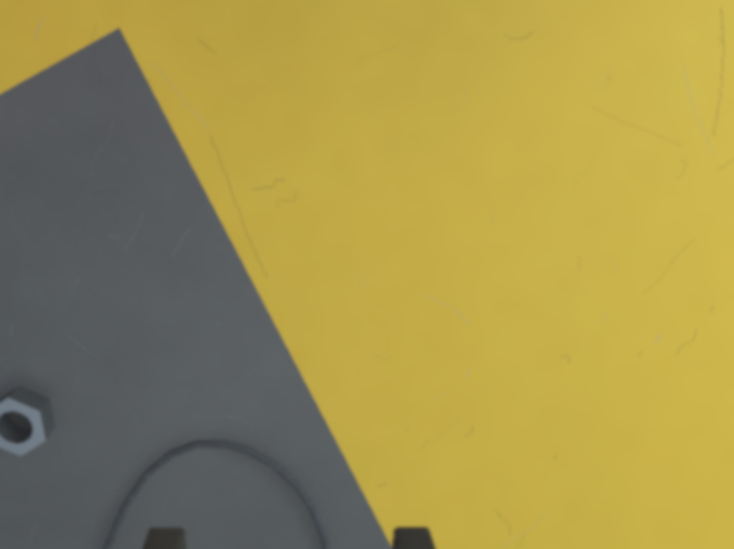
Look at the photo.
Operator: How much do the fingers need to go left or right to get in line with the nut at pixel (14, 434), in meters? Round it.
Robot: left 0.13
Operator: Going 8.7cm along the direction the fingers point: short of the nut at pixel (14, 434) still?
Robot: yep
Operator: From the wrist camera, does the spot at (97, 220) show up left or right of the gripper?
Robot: left
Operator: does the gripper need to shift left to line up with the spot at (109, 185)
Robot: yep
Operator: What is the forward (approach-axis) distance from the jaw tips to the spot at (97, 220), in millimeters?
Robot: 156
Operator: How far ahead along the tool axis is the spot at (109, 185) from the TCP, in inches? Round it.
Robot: 6
